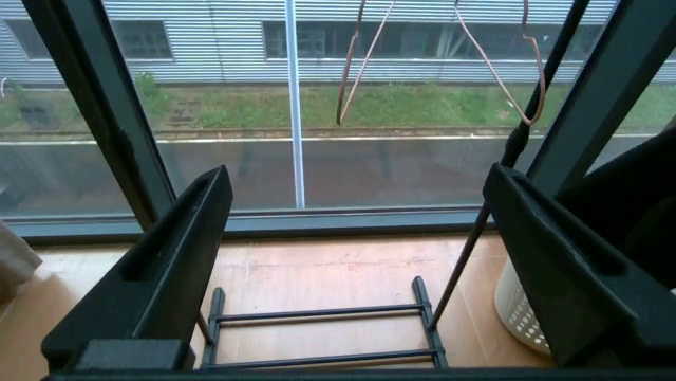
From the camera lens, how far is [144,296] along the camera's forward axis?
100mm

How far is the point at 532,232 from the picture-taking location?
12.8 cm
